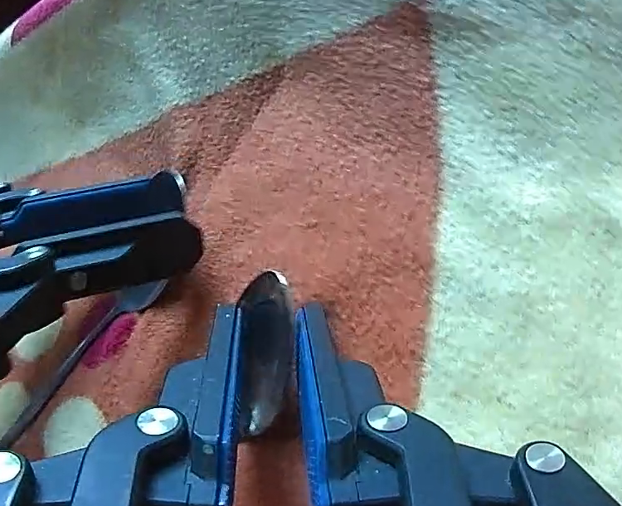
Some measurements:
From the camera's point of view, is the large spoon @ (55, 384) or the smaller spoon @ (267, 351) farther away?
The large spoon is deeper.
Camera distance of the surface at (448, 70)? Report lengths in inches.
That's 5.1 inches.
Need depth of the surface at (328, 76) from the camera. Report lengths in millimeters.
Roughly 152 millimeters from the viewpoint.
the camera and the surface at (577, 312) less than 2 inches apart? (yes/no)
No
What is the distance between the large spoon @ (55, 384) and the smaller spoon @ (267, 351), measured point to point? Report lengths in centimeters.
Somewhere around 10.8 centimeters.
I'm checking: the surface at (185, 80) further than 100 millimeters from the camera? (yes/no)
Yes
